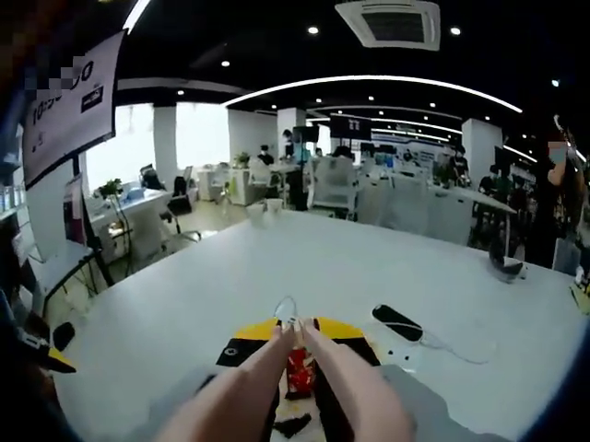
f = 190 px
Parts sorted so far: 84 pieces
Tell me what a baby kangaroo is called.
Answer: A baby kangaroo is called a joey.
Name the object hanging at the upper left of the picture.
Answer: It is a display screen showing some large digits.
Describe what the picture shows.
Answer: A wide-angle view of a busy open office, with a pair of hands working over a yellow and black item at a large white table, and desks, chairs and people in the background.
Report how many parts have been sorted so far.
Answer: 84 pieces have been sorted so far.
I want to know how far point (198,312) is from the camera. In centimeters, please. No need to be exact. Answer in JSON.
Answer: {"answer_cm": 35}
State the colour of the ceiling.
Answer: Black
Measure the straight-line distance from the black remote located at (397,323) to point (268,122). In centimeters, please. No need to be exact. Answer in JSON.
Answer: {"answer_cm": 692}
